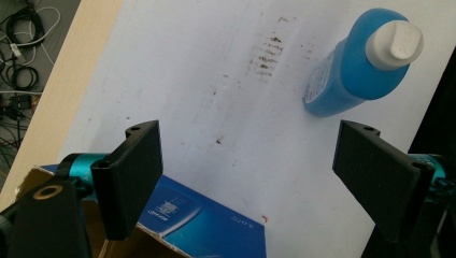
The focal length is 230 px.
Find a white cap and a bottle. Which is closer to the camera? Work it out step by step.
White cap: at (395, 42), depth: about 15.5 cm
Bottle: at (361, 72), depth: about 18.6 cm
Compare the depths: 15.5 < 18.6
Closer to the camera: white cap
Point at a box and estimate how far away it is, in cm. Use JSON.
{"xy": [187, 227], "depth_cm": 23.9}
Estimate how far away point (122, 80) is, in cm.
38.4
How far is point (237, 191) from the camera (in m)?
0.354
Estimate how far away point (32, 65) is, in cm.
117.5
